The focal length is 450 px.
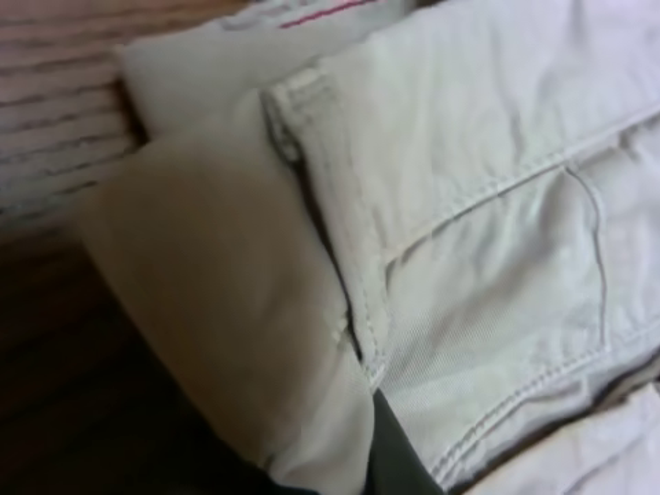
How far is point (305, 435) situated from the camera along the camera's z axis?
0.07 meters

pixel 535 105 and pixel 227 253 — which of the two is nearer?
pixel 227 253

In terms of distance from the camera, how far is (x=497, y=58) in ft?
0.34

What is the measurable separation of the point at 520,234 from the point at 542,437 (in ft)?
0.18

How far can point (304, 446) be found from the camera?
0.217ft

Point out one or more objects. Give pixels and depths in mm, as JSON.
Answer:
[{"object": "shorts", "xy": [524, 206], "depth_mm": 109}]

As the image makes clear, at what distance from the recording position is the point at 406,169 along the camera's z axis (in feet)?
0.32

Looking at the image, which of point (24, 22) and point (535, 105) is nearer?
point (24, 22)

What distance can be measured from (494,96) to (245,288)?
0.07 metres

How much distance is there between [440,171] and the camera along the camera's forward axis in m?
0.10

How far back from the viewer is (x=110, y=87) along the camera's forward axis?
0.09m

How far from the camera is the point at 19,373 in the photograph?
8.1 cm

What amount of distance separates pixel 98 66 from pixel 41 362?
58mm

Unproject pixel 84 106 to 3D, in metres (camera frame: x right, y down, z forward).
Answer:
(-0.048, -0.028, 0.088)

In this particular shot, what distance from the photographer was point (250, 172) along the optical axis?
79mm

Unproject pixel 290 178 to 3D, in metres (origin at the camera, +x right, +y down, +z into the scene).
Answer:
(-0.007, -0.013, 0.081)

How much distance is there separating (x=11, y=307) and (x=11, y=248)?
0.01 m
